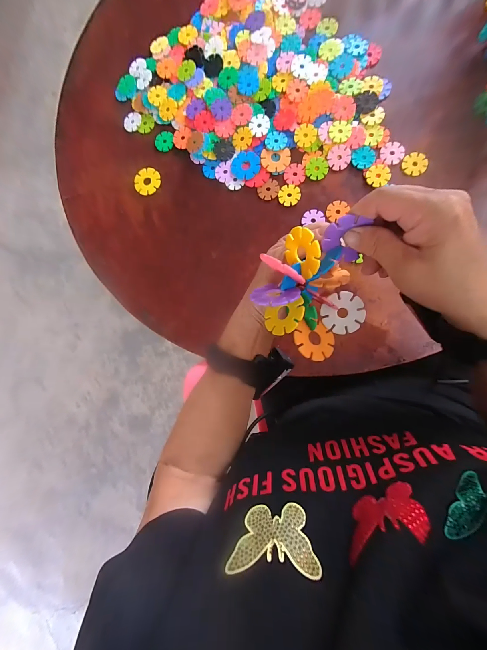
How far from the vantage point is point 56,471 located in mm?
934

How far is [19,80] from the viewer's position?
1.082 m

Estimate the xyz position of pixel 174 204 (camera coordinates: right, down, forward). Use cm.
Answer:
(-10.8, -18.8, 39.1)

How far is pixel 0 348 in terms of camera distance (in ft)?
3.297

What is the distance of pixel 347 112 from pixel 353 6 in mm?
179

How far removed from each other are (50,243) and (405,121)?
3.996 feet

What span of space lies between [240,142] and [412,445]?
43.2 cm

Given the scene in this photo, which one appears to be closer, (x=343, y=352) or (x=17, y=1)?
(x=343, y=352)

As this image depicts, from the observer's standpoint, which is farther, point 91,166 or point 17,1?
point 17,1

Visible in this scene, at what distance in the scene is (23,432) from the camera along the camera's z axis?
101.5cm

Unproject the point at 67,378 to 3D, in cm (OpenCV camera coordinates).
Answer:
(-68.8, 21.0, 97.6)

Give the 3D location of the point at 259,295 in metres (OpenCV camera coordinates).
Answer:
(0.014, -0.026, 0.223)

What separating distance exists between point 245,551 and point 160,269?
0.342 metres

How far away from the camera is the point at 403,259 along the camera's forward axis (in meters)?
0.176

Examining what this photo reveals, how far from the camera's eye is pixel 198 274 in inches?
14.99

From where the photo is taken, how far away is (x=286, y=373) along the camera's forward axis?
0.326m

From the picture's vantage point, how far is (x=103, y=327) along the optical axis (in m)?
0.978

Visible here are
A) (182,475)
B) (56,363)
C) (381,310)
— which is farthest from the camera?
(56,363)

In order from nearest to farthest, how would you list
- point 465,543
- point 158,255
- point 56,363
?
point 465,543
point 158,255
point 56,363

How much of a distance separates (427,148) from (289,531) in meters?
0.469

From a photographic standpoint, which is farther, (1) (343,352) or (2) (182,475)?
(1) (343,352)

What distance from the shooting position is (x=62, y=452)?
0.939 m

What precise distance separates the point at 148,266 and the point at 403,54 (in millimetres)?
485
